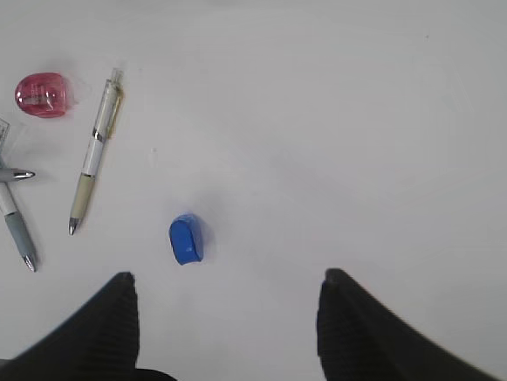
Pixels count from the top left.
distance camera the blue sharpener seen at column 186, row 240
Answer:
13.2 inches
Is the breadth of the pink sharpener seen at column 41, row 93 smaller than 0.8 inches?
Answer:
No
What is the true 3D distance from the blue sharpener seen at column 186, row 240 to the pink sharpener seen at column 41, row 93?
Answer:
7.0 inches
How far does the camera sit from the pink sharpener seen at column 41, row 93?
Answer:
14.5 inches
